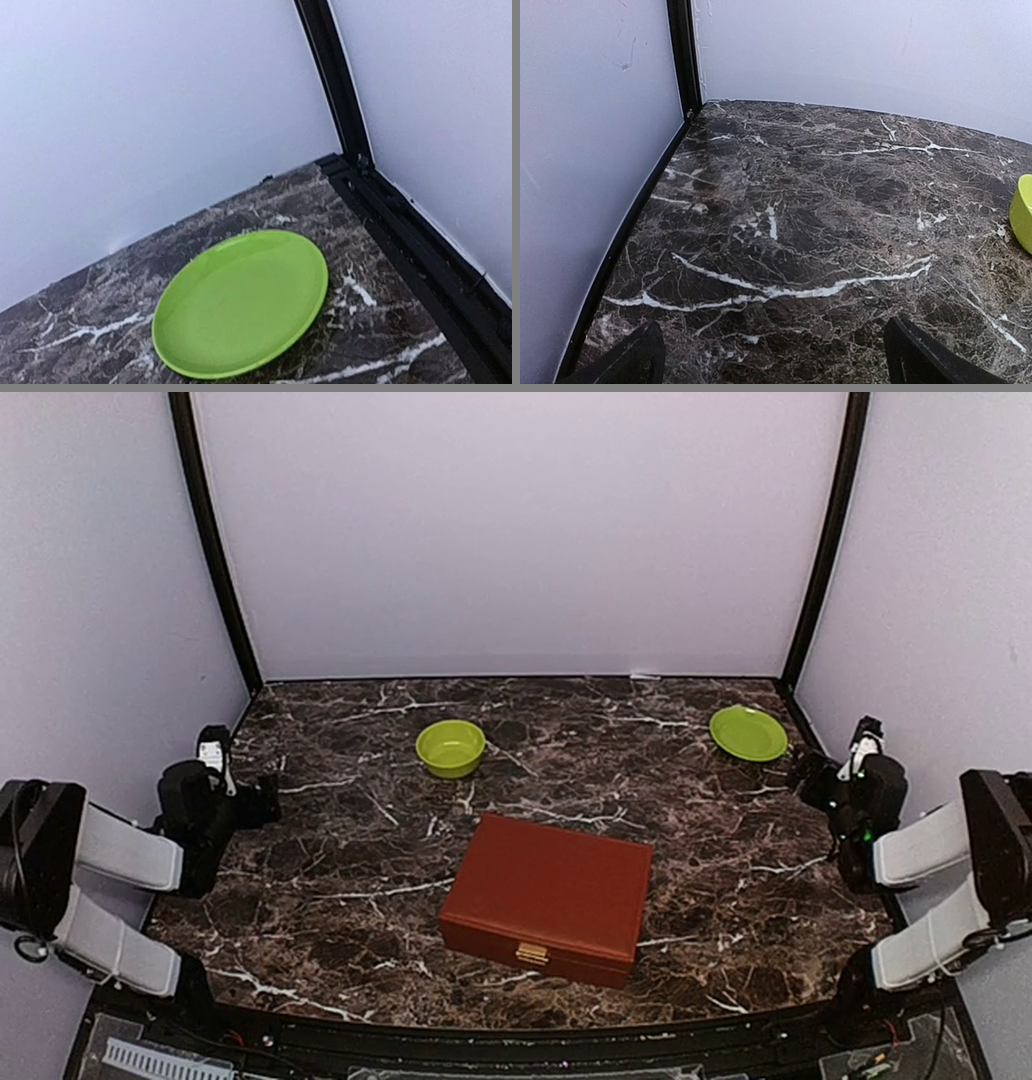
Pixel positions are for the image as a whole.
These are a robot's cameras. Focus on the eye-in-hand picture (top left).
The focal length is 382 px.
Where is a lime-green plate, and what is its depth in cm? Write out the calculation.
Position in the image: (242, 303)
Edges: (158, 355), (322, 253)
Size in pixels = √((322 - 158)² + (355 - 253)²) = 193 px
Real size ≈ 15.0 cm
Depth = focal length · real size / size in pixels = 382 · 15.0 / 193 = 29.7 cm
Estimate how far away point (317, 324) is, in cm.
27.0
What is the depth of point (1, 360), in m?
0.37
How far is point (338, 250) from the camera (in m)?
0.32
